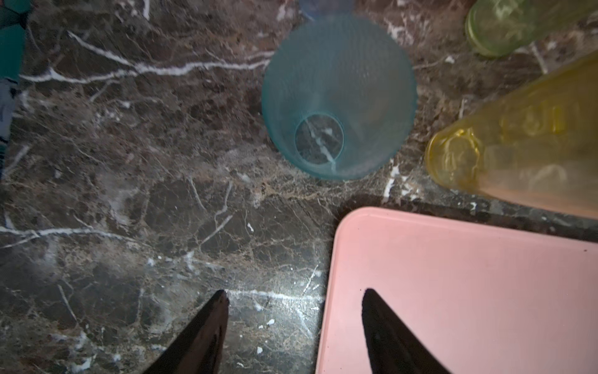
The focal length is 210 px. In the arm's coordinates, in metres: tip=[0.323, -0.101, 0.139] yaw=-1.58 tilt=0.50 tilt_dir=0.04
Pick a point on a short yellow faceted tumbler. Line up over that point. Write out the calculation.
Short yellow faceted tumbler: at (518, 153)
Going straight down, the gripper lands at: (293, 236)
Offset right in the image ≈ 0.127 m
Offset up in the image ≈ 0.066 m
Image right, in the arm's axes = (cos(yaw), sin(yaw)) = (cos(-1.58), sin(-1.58)) = (-0.009, -1.000)
Image up, in the arm's axes = (-sin(yaw), cos(yaw)) = (1.000, -0.009)
Move = offset right * image right + offset up * image up = 0.127 * (-0.009, -1.000) + 0.066 * (1.000, -0.009) = (0.065, -0.128) m
Goal = tip + move = (0.323, -0.101) + (0.065, -0.128) = (0.388, -0.229) m
Length of the move = sqrt(0.065^2 + (-0.128)^2) = 0.144 m
Already lined up (within 0.02 m)? 0.144 >= 0.02, so no
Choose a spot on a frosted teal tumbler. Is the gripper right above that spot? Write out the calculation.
Frosted teal tumbler: at (335, 146)
Going straight down, the gripper lands at: (293, 236)
Offset right in the image ≈ 0.044 m
Offset up in the image ≈ 0.089 m
Image right, in the arm's axes = (cos(yaw), sin(yaw)) = (cos(-1.58), sin(-1.58)) = (-0.009, -1.000)
Image up, in the arm's axes = (-sin(yaw), cos(yaw)) = (1.000, -0.009)
Move = offset right * image right + offset up * image up = 0.044 * (-0.009, -1.000) + 0.089 * (1.000, -0.009) = (0.089, -0.045) m
Goal = tip + move = (0.323, -0.101) + (0.089, -0.045) = (0.412, -0.146) m
Length of the move = sqrt(0.089^2 + (-0.045)^2) = 0.100 m
Lined up (within 0.02 m)? 0.100 >= 0.02, so no
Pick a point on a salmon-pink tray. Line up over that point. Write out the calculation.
Salmon-pink tray: at (493, 292)
Going straight down, the gripper lands at: (293, 236)
Offset right in the image ≈ 0.201 m
Offset up in the image ≈ -0.050 m
Image right, in the arm's axes = (cos(yaw), sin(yaw)) = (cos(-1.58), sin(-1.58)) = (-0.009, -1.000)
Image up, in the arm's axes = (-sin(yaw), cos(yaw)) = (1.000, -0.009)
Move = offset right * image right + offset up * image up = 0.201 * (-0.009, -1.000) + (-0.050) * (1.000, -0.009) = (-0.052, -0.201) m
Goal = tip + move = (0.323, -0.101) + (-0.052, -0.201) = (0.271, -0.302) m
Length of the move = sqrt((-0.052)^2 + (-0.201)^2) = 0.208 m
Already lined up (within 0.02 m)? 0.208 >= 0.02, so no
